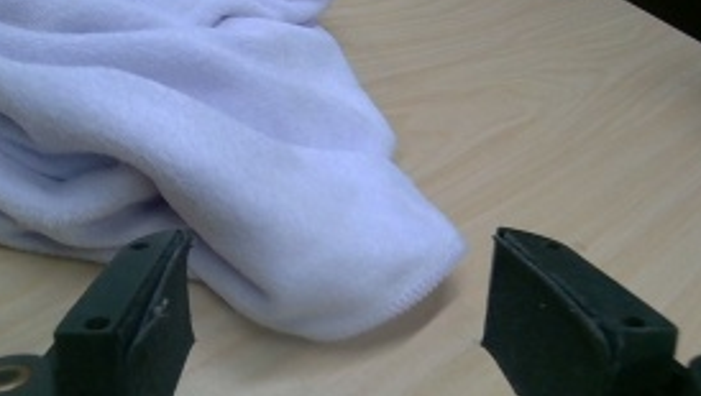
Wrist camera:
**Question:** Where in the image do you see the towel, and how far from the camera (in millimeters)?
**Answer:** (167,106), 178 mm

